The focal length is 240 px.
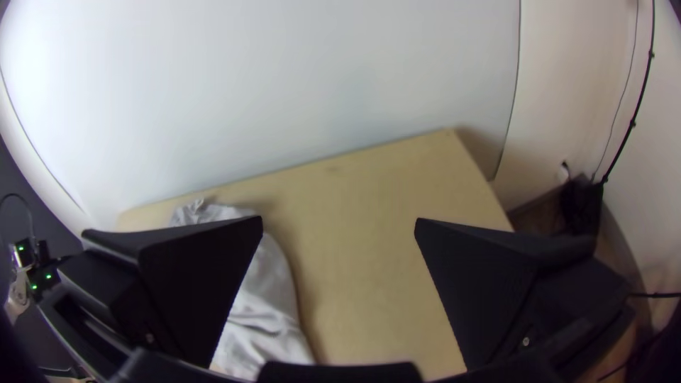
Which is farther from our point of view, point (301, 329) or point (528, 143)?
point (528, 143)

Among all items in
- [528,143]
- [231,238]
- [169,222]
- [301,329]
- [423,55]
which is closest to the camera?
[231,238]

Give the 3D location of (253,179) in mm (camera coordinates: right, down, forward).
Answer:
(-225, 47, 613)

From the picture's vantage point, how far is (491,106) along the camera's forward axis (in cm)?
59.6

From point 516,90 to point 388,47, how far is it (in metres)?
0.438

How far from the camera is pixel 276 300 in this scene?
1.203 feet

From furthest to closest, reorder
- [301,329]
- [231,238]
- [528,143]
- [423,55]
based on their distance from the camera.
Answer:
1. [528,143]
2. [423,55]
3. [301,329]
4. [231,238]

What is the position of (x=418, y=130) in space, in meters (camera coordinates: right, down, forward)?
(0.212, -0.083, 0.622)

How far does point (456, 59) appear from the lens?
49.3 cm

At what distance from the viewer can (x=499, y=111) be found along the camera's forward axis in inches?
24.11

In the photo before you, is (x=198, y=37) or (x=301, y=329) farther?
(x=198, y=37)

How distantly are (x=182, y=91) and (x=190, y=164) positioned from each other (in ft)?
0.743

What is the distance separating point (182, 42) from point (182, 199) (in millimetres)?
466

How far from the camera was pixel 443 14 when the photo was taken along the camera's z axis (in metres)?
0.417

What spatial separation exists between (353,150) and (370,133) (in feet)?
0.207

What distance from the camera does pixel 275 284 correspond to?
0.391 metres

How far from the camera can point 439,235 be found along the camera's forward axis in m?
0.084

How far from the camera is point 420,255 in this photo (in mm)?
372

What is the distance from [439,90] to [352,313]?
20.42 inches

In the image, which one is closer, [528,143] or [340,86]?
[340,86]

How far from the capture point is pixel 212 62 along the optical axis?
0.428 metres

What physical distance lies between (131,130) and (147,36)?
27.7 centimetres

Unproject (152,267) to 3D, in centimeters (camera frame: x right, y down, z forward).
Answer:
(-4.5, 2.5, 4.2)
